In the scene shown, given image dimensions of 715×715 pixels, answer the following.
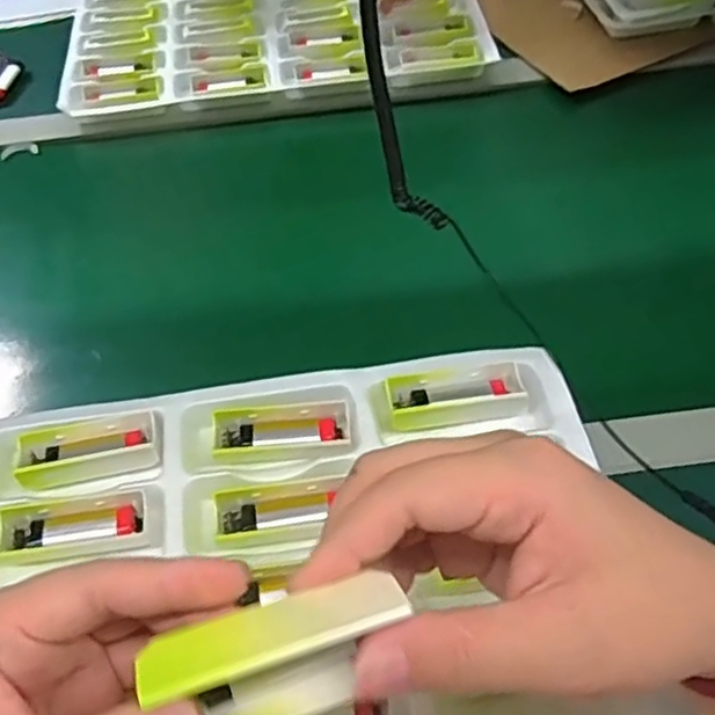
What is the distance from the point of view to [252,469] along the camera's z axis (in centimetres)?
42.5

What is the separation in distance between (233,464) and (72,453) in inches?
3.78

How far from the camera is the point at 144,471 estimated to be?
433 mm

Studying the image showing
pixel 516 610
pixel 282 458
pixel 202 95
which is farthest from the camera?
pixel 202 95

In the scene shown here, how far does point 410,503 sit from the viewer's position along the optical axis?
0.23 m

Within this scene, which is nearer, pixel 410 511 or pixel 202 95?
pixel 410 511

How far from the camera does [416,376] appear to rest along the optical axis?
1.508 feet

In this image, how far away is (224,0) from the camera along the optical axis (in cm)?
89.0

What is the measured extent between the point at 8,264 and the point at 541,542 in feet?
2.15

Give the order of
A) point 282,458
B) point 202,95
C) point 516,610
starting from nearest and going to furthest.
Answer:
point 516,610
point 282,458
point 202,95

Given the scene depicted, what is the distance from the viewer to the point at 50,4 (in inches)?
36.88

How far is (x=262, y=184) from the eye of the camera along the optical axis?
2.676 ft

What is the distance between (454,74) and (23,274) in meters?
0.49

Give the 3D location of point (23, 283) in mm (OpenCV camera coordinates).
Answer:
(-333, -74, 736)

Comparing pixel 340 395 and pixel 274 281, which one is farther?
pixel 274 281

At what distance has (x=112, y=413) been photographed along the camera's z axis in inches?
17.52

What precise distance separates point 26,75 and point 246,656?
0.82 meters

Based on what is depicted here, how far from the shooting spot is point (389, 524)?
9.18 inches

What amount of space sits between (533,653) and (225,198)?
0.68 meters

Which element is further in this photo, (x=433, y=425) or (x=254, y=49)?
(x=254, y=49)

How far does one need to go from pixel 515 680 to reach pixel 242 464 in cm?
23.7

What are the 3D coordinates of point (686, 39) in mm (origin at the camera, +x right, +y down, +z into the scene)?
(352, -341, 821)

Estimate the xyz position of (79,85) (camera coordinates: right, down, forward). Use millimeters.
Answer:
(-301, -295, 793)
